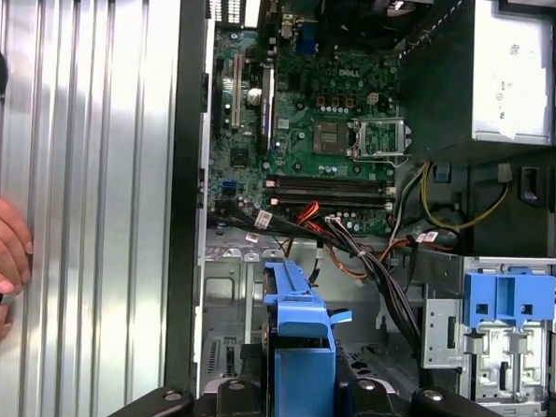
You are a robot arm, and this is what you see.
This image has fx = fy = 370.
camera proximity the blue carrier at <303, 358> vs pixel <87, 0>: the blue carrier at <303, 358>
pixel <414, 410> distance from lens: 0.11 metres
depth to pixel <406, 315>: 0.36 metres
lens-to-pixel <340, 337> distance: 0.48 metres
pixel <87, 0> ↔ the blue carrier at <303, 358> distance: 0.50 metres
